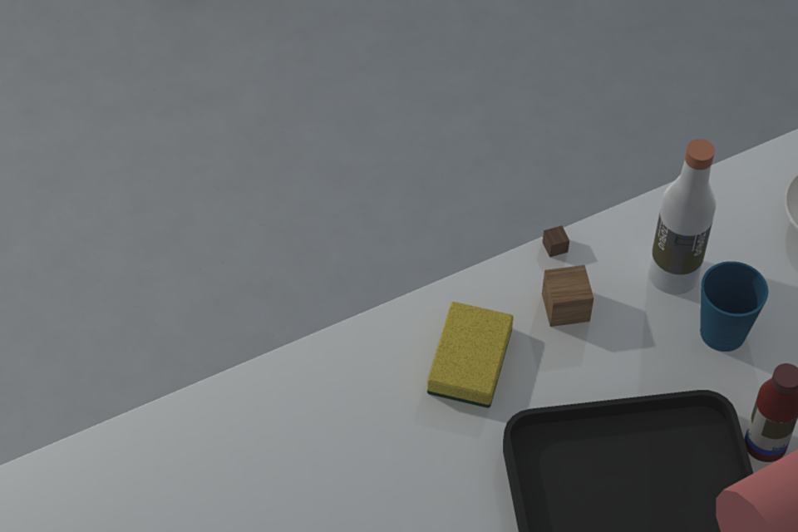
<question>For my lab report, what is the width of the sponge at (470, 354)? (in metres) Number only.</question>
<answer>0.07</answer>
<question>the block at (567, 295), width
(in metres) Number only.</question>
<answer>0.06</answer>
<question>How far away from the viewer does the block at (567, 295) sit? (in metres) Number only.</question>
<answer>2.23</answer>
